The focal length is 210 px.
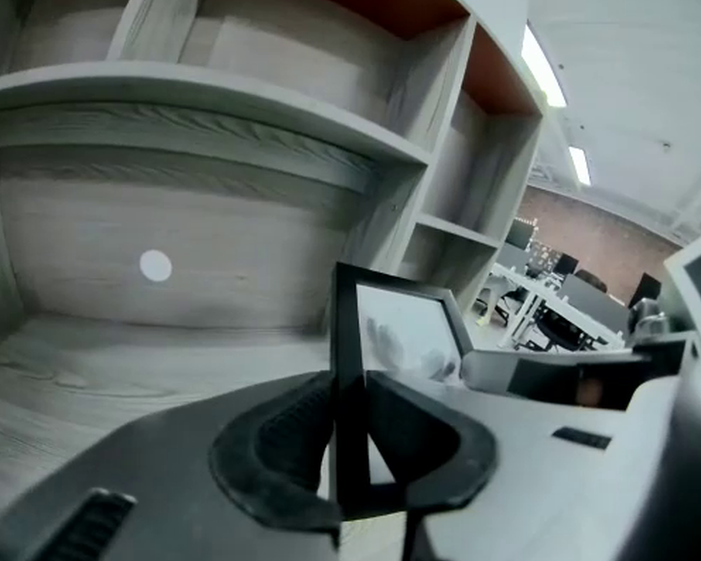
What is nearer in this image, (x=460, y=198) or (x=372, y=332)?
(x=372, y=332)

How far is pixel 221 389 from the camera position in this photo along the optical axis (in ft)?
0.822

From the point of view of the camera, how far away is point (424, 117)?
211 millimetres

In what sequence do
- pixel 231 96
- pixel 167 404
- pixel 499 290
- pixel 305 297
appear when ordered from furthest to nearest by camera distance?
pixel 499 290 → pixel 305 297 → pixel 167 404 → pixel 231 96

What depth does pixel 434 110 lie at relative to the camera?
198mm

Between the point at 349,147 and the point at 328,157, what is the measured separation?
0.033 metres

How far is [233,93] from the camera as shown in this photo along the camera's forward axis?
11.6cm

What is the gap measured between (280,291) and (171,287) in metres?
0.179

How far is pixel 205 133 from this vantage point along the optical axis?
189mm

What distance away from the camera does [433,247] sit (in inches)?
18.62

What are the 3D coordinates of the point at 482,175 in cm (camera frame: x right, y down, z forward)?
(28.6, -22.1, 38.6)

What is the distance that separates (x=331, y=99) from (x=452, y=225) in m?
0.247

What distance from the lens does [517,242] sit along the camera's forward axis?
1.984 meters

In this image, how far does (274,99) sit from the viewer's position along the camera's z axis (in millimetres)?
124

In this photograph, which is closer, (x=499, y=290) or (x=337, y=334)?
(x=337, y=334)

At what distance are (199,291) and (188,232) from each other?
9.9 cm

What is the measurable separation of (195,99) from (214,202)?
137 millimetres

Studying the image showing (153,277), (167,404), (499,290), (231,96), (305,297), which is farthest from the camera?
(499,290)

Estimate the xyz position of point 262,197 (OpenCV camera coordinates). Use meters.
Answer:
(-0.124, -0.117, 0.273)

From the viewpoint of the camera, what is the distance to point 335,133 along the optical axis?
19.7cm

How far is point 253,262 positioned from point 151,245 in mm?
155

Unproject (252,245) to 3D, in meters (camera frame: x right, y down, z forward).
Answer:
(-0.149, -0.053, 0.302)

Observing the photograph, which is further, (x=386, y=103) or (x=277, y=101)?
(x=386, y=103)
